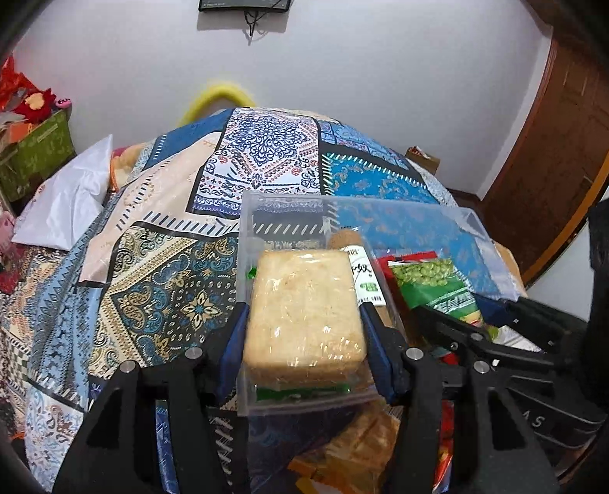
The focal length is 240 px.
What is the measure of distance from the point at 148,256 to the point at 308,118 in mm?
382

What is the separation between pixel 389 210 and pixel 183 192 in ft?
0.763

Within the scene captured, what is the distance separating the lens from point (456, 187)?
1646 mm

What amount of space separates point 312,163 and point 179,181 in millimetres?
193

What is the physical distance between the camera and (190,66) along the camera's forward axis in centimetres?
77.4

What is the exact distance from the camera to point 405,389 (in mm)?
60

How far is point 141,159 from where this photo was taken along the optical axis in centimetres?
41.9

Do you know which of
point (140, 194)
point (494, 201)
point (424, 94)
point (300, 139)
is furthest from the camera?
point (494, 201)

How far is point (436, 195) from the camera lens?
15.80 inches

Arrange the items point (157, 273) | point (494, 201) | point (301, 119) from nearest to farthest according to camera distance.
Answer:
point (157, 273), point (301, 119), point (494, 201)

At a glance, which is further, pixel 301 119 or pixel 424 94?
pixel 424 94

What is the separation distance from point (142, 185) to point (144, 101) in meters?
1.019

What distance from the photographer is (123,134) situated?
3.000ft

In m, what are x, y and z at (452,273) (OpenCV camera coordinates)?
(0.107, 0.019, 0.148)

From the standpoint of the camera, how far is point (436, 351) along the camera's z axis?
0.405ft

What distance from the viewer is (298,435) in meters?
0.134

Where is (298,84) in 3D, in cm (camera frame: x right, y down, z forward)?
(-3.2, -79.0, 96.7)

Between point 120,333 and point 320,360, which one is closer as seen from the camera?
point 320,360

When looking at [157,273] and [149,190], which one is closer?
[157,273]

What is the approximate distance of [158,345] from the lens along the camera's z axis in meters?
0.172

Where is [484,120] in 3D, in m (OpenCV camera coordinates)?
(1.282, -0.909, 1.154)

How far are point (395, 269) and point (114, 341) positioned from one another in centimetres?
24.6

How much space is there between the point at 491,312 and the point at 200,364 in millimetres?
175
